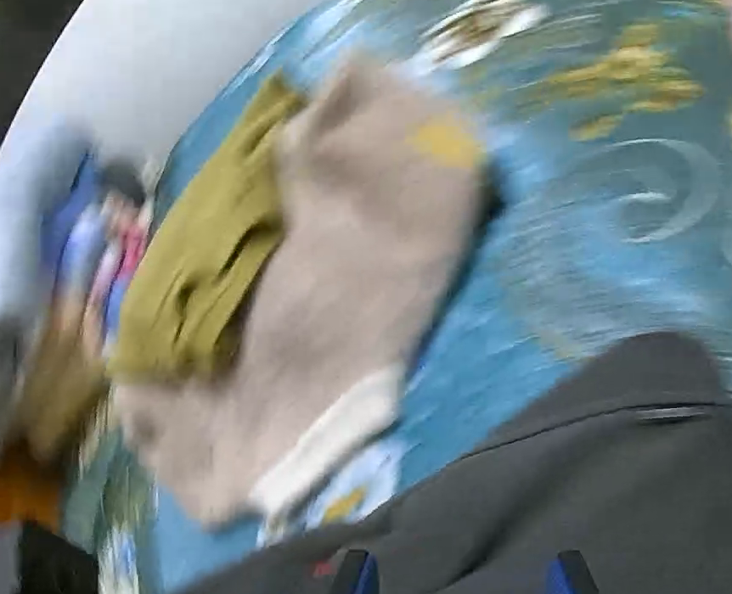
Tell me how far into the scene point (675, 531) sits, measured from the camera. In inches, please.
~5.8 inches.
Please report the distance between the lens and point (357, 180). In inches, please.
~13.7 inches.
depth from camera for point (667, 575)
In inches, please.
~5.5 inches.
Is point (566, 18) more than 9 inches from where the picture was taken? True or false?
True.
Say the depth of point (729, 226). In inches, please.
~8.6 inches.
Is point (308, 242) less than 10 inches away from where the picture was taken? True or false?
False.
